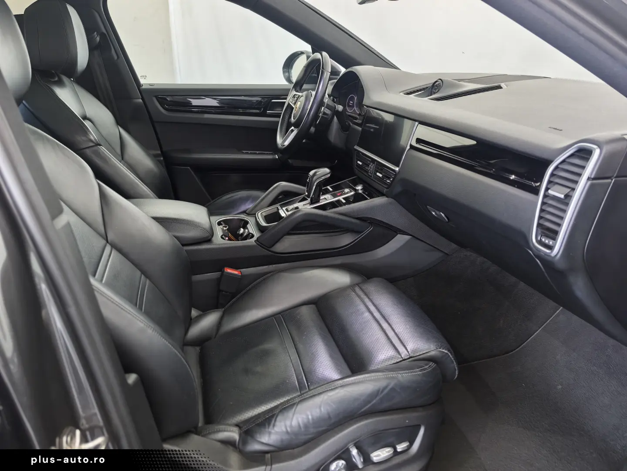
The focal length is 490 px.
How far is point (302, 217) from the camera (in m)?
1.32
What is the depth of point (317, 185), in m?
1.45
